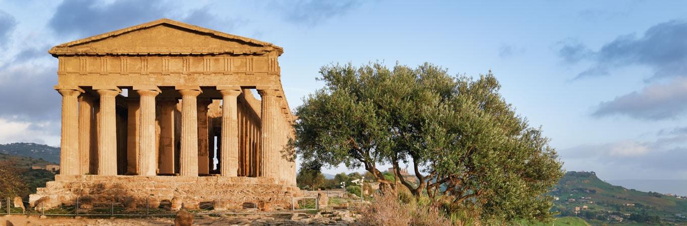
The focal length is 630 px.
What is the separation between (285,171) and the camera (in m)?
38.9

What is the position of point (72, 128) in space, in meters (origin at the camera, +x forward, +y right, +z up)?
(31.81, -13.68, -0.79)

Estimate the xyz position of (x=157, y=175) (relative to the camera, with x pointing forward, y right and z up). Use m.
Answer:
(32.00, -9.44, -3.19)

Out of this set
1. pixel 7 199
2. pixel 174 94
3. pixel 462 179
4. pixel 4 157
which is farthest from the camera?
pixel 4 157

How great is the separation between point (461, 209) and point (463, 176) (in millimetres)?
1301

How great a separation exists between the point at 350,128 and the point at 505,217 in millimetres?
6508

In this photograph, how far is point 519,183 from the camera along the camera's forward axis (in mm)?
22375

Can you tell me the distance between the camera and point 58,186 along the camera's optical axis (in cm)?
2998

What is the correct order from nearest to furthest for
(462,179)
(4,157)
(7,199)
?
(462,179) < (7,199) < (4,157)

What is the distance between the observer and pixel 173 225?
22.3 m

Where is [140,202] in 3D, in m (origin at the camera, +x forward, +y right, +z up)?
(28.73, -9.26, -4.08)

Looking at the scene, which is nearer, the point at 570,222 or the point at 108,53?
the point at 108,53

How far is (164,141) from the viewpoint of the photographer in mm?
37094

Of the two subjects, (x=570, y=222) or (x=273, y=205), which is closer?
(x=273, y=205)

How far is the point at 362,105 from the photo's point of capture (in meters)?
23.2

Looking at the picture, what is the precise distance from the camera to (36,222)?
2380cm

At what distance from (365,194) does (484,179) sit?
1778 cm

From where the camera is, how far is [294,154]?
87.9ft

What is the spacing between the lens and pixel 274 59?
1199 inches

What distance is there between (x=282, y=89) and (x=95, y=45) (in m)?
9.85

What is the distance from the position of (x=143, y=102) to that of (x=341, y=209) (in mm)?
12016

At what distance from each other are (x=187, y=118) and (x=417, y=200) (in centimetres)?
1389

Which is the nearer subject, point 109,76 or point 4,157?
point 109,76
